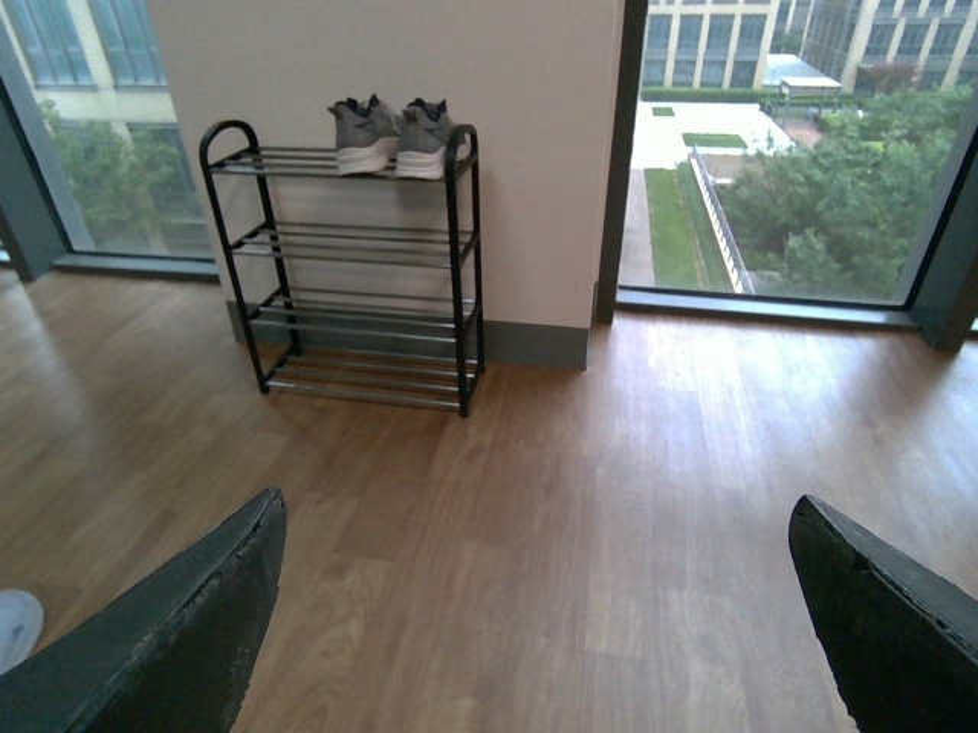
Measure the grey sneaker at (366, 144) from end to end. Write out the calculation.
Real span ≈ 11.4 cm
Edge pixels: (361, 104), (371, 172)
Apparent span = √((371 - 361)² + (172 - 104)²) = 69 px
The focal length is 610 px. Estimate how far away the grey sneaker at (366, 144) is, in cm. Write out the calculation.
Depth = focal length × real span / apparent span = 610 × 11.4 / 69 = 100.8 cm
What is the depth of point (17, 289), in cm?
187.4
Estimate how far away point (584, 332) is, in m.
1.38
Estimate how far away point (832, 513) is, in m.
0.09
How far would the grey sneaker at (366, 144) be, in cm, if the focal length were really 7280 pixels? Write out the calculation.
Depth = focal length × real span / apparent span = 7280 × 11.4 / 69 = 1202.8 cm
